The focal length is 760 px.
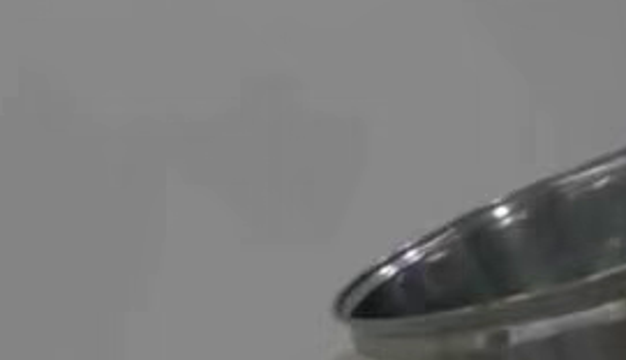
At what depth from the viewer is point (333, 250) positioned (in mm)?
693

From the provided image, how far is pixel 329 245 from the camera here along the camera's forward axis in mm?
692

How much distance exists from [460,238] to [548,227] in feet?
0.158

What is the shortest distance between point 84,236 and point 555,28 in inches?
19.11

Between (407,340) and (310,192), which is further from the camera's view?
(310,192)

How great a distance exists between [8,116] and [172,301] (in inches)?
8.18

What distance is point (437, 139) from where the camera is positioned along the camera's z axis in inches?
28.91

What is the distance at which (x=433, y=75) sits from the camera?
739 mm

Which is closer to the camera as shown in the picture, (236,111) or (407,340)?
(407,340)

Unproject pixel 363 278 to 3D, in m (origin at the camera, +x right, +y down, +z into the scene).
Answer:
(0.027, 0.056, 0.438)

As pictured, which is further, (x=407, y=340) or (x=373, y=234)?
(x=373, y=234)

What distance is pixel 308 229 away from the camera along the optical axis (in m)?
0.686

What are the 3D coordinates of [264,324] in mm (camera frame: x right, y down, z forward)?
(-44, 126, 664)

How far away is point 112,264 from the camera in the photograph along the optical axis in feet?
2.036

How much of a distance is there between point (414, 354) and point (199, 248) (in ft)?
1.179

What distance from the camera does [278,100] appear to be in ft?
2.258

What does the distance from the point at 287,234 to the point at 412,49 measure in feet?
0.683

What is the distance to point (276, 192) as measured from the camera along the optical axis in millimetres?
679

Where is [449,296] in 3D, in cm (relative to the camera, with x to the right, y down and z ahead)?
(7.8, 6.9, 46.8)

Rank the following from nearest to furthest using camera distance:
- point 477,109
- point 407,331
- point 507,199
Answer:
point 407,331 < point 507,199 < point 477,109

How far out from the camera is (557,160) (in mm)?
768

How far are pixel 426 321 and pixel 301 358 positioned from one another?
385 millimetres

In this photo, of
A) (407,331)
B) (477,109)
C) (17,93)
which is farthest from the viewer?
(477,109)
